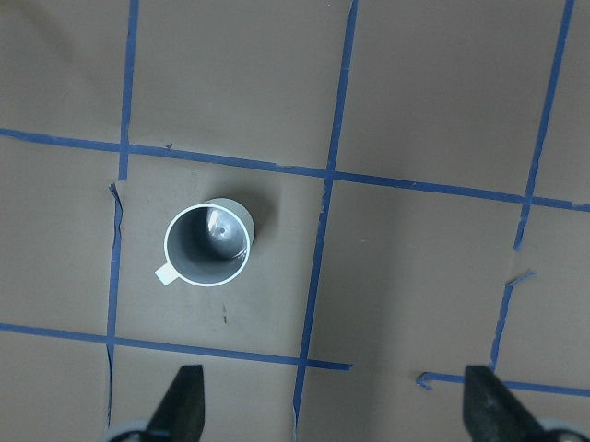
<question>Which of the two, the surface at column 410, row 394 or the surface at column 165, row 33, is further from the camera?
a: the surface at column 410, row 394
b: the surface at column 165, row 33</question>
<answer>a</answer>
<question>How far are the surface at column 92, row 219 and the surface at column 410, row 394 from each other?
a: 0.449 metres
b: 0.730 metres
c: 1.187 metres</question>
<answer>a</answer>
<question>How far does the camera sit from the surface at column 460, row 390?
a: 0.547 metres
b: 0.278 metres
c: 0.390 metres
d: 0.767 metres</question>
<answer>a</answer>
<question>How far from the camera would you say the surface at column 92, row 219 is?
a: 0.505 metres
b: 0.241 metres
c: 0.349 metres</question>
<answer>a</answer>
<question>The surface at column 5, row 99 — depth?
a: 0.482 metres
b: 0.170 metres
c: 0.286 metres</question>
<answer>a</answer>
<question>What's the distance to the surface at column 489, row 228 from the camera position?
a: 1.005 metres
b: 3.812 metres
c: 1.957 metres
d: 0.516 metres</question>
<answer>d</answer>
